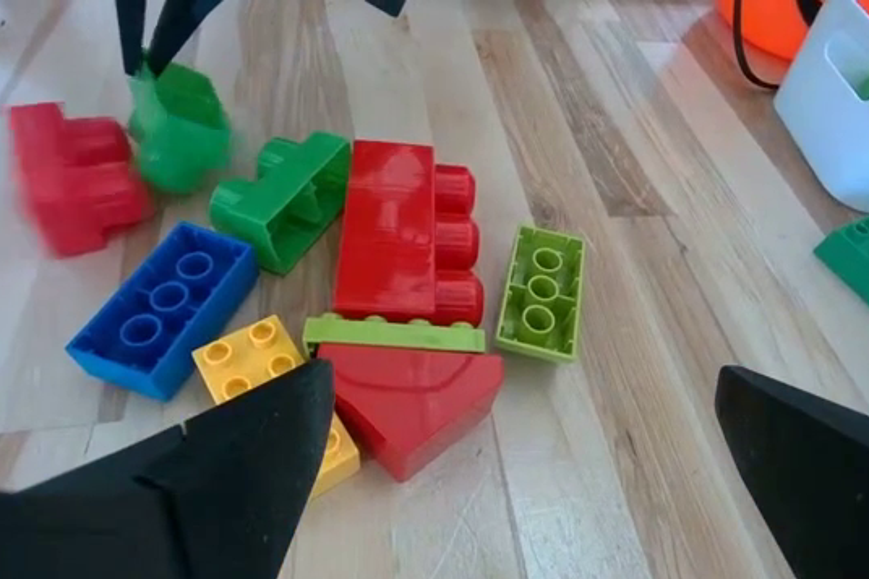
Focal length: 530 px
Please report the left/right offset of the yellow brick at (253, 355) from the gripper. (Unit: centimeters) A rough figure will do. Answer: 9 centimetres left
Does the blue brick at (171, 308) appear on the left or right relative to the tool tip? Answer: Left
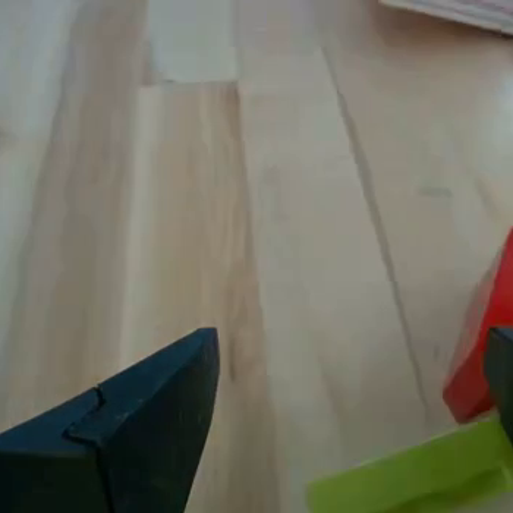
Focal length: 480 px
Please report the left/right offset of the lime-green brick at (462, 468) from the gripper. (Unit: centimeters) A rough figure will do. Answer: 2 centimetres right
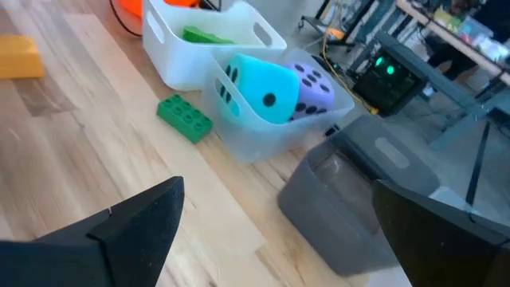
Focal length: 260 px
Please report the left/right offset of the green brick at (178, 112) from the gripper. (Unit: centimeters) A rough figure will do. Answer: 10 centimetres left
